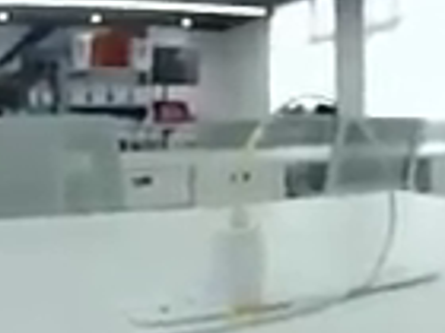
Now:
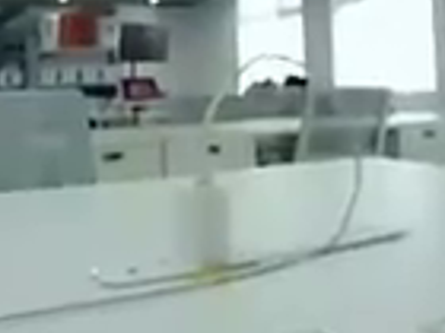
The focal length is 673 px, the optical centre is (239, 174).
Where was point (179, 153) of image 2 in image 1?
[208, 180]
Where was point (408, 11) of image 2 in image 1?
[440, 40]
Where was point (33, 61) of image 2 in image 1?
[64, 80]
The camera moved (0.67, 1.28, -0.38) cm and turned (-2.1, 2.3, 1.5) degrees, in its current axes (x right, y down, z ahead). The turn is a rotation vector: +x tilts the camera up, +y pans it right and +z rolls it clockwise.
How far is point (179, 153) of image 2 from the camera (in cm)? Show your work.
Same point in image 1: (208, 180)
Lens distortion: small
Without the rotation = (208, 180) rotated by (2.1, -2.3, -1.5) degrees = (181, 156)
Shift in y = 156 - 153 = 3 px, too small to triangulate
Depth by eye ~ 291.8 cm
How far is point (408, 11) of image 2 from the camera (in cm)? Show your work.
Same point in image 1: (440, 40)
Lens distortion: too large to triangulate
Depth by eye ~ 546.3 cm
